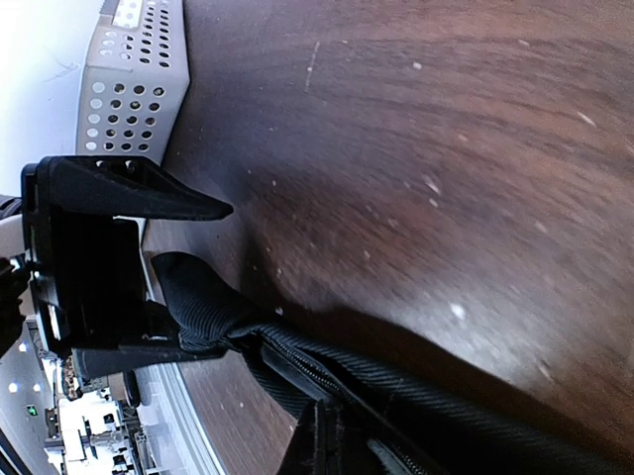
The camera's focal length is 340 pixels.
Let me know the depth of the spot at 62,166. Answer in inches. About 4.3 inches.
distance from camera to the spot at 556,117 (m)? About 0.048 metres.
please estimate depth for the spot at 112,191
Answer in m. About 0.115 metres.
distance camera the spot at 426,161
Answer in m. About 0.072 metres.
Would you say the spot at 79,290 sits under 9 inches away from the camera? Yes.
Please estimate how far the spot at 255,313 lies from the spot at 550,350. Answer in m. About 0.097 metres.
